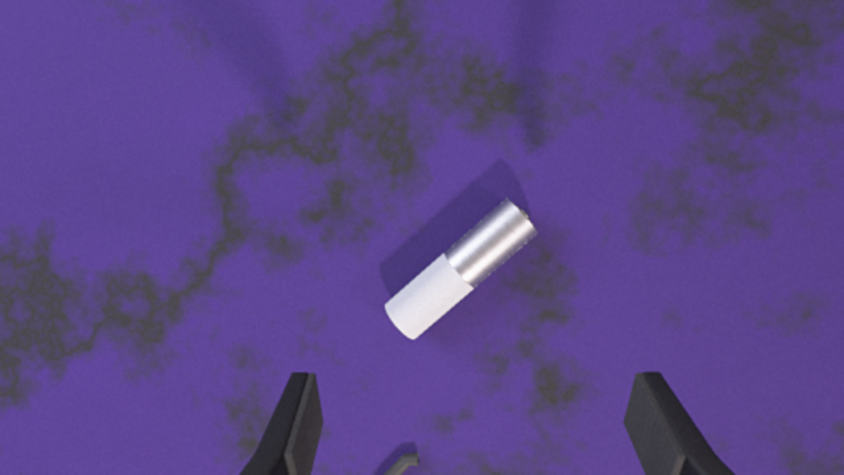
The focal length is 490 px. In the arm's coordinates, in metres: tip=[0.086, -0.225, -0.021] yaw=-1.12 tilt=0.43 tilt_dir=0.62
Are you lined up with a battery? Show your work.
Battery: pixel (460, 268)
Spot straight below the gripper: (472, 325)
Error right in the image: about -0.005 m
Error up in the image: about 0.027 m
Image right, in the arm's axes = (cos(yaw), sin(yaw)) = (cos(-1.12), sin(-1.12)) = (0.436, -0.900)
Image up, in the arm's axes = (-sin(yaw), cos(yaw)) = (0.900, 0.436)
Move = error right * image right + error up * image up = -0.005 * (0.436, -0.900) + 0.027 * (0.900, 0.436) = (0.022, 0.016) m
Target = tip + move = (0.086, -0.225) + (0.022, 0.016) = (0.108, -0.209) m
Length of the move = sqrt(0.022^2 + 0.016^2) = 0.027 m
Lined up (within 0.02 m)? 0.027 >= 0.02, so no
